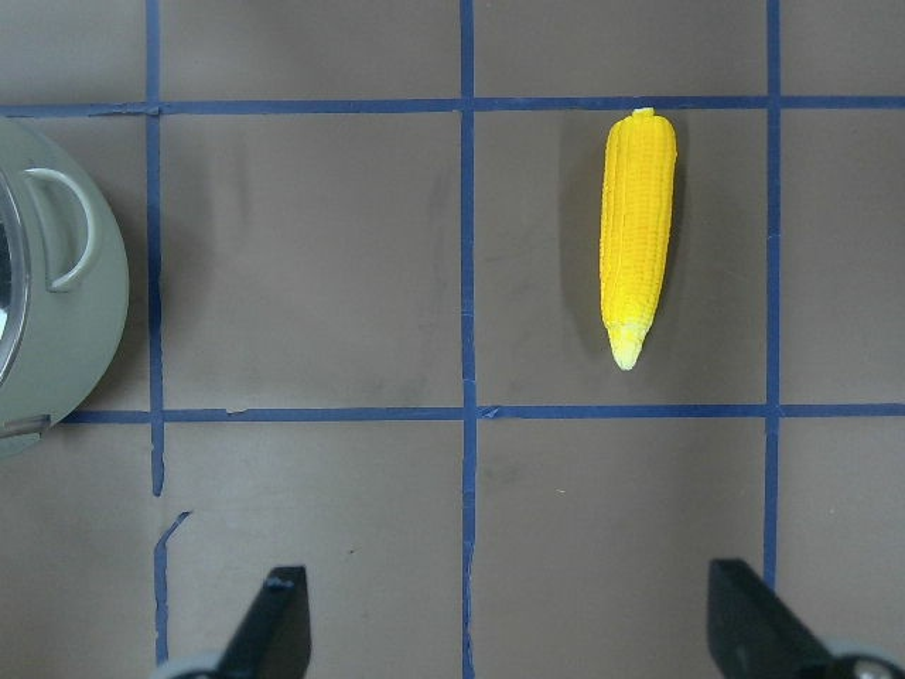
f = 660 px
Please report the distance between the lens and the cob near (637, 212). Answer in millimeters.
462 mm
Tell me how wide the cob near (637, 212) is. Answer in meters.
0.047 m
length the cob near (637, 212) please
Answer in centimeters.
18.8 cm
